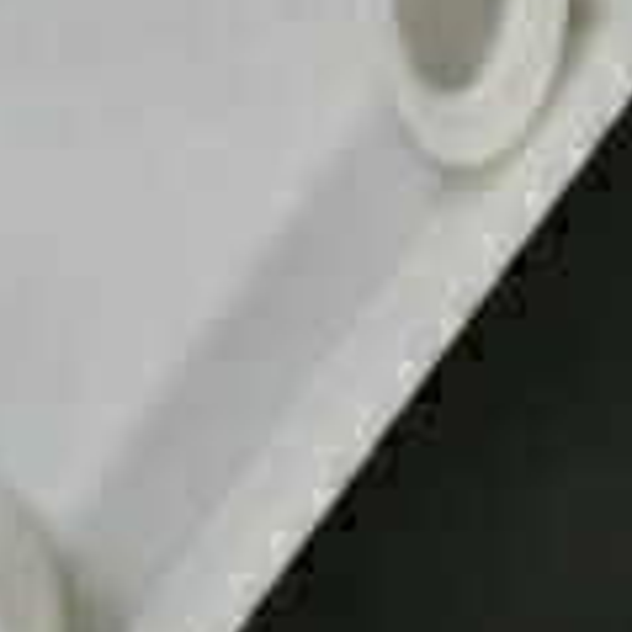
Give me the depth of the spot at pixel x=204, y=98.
15.9cm.
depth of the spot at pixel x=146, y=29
15.7cm.
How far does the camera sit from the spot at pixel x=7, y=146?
15.9cm.
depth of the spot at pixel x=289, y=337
16.5cm.
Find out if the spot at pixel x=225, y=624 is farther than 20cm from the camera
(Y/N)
N.
